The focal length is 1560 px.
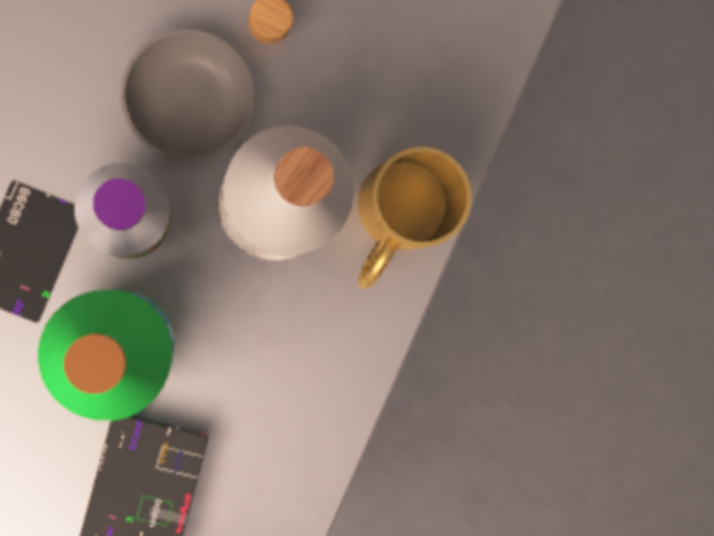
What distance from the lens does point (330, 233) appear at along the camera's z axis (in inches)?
36.35

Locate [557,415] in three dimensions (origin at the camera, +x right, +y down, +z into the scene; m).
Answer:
(0.250, 0.184, 1.938)

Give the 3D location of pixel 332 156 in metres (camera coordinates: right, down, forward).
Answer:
(-0.014, -0.065, 0.913)

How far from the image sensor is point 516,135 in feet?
6.36

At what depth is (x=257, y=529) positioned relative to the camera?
1109 millimetres

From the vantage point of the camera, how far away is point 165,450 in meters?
1.08

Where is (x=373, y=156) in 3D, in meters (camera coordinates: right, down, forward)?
(0.012, -0.080, 1.122)

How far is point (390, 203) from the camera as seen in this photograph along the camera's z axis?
1119mm

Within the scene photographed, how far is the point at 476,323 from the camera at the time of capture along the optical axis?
1929 millimetres

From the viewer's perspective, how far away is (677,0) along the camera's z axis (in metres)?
1.96

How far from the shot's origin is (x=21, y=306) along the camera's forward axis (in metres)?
1.09

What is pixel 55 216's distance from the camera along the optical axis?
1097 mm
